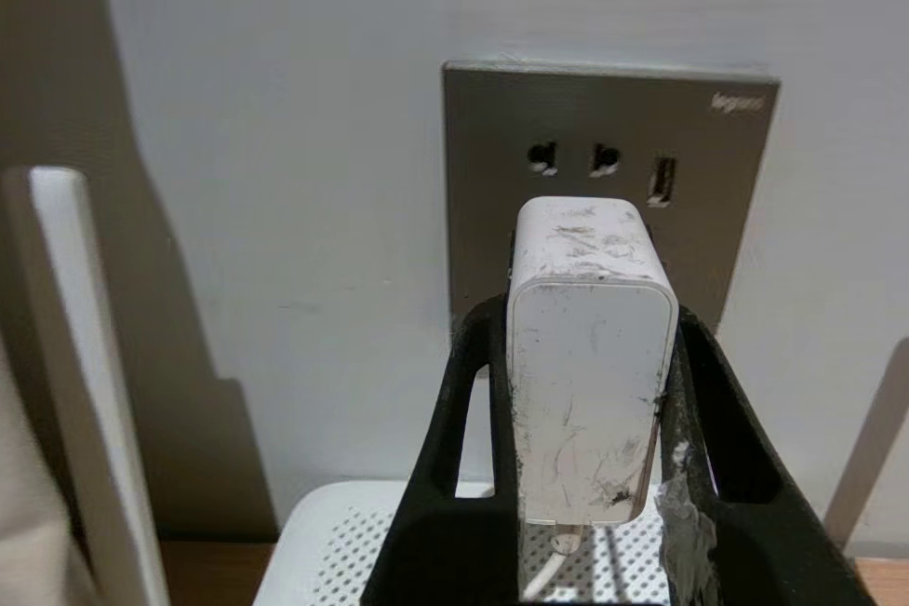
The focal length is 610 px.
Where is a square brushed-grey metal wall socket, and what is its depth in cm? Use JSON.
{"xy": [678, 122], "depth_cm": 16.7}
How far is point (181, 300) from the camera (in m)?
0.204
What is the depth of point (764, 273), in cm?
20.4
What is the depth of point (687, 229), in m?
0.182
